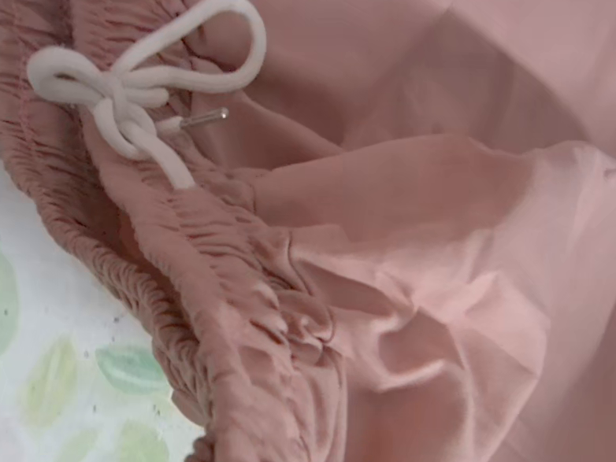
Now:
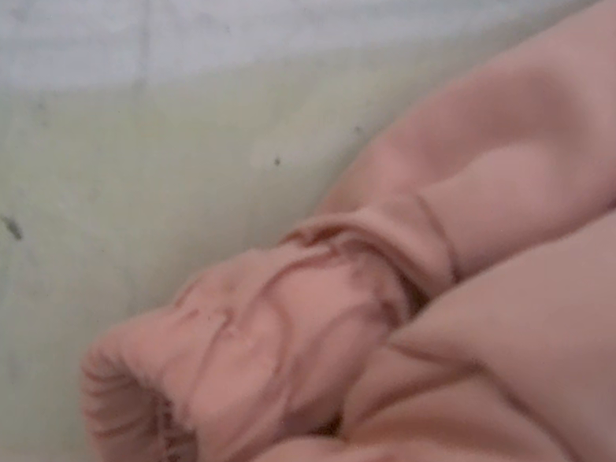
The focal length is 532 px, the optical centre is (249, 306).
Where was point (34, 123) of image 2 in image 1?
out of view
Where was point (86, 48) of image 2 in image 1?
out of view
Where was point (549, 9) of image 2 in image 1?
out of view
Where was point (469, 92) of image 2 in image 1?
out of view
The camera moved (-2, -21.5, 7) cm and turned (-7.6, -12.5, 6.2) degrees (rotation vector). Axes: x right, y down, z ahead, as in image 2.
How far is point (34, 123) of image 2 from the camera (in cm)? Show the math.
Match in image 1: out of view, so can't triangulate
Depth by eye: about 7.0 cm
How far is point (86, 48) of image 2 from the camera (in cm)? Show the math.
Match in image 1: out of view, so can't triangulate
Depth by eye: about 6.9 cm
